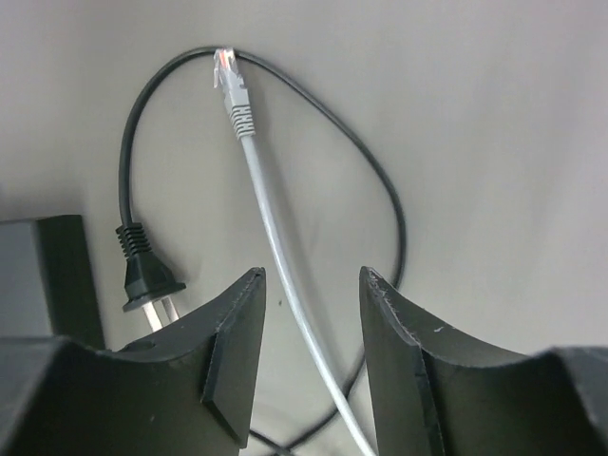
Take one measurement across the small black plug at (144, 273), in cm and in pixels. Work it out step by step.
Physical size ~ 4.1 cm
Edges: (127, 225), (155, 300)
Apparent size = sqrt((155 - 127)**2 + (300 - 225)**2) = 80 px
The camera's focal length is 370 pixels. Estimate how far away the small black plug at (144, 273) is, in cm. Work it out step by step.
Depth = focal length * physical size / apparent size = 370 * 4.1 / 80 = 19.0 cm
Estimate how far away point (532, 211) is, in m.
0.196
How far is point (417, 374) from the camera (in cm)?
6.5
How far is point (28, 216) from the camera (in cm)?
19.1
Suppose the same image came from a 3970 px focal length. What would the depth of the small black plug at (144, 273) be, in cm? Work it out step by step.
Depth = focal length * physical size / apparent size = 3970 * 4.1 / 80 = 203.5 cm
